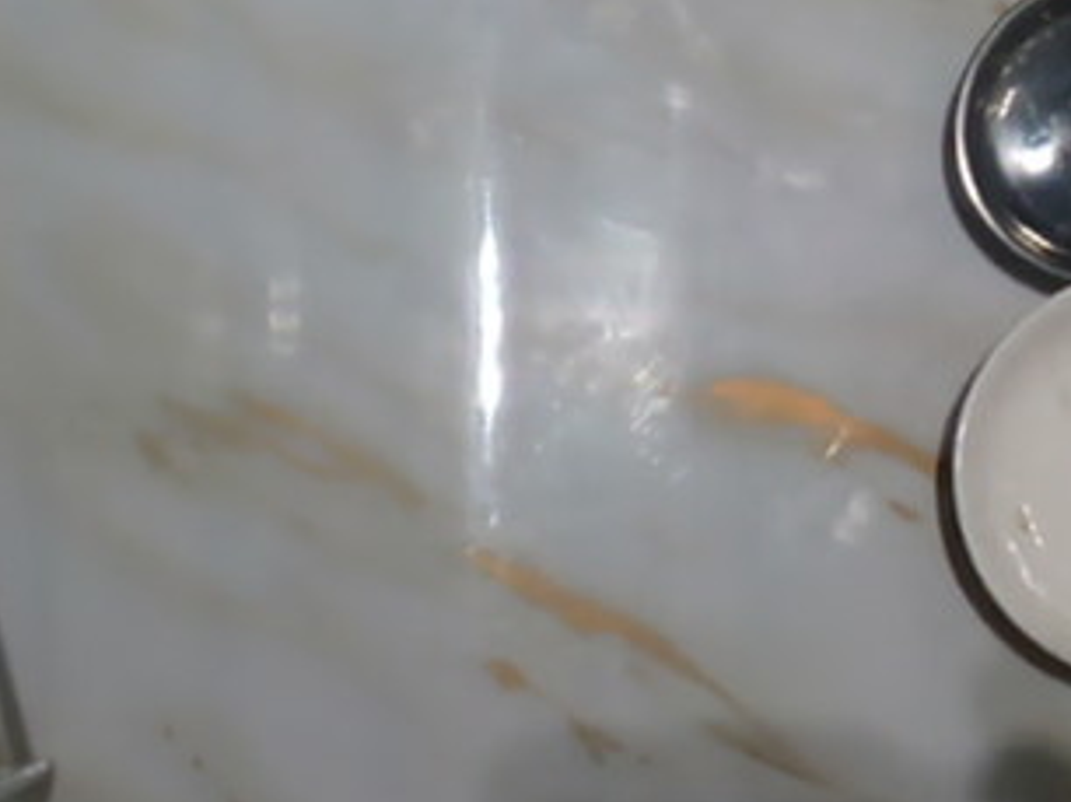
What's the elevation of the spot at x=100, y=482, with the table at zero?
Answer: Its height is 0.000 m.
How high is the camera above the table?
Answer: The camera is at 0.402 m.
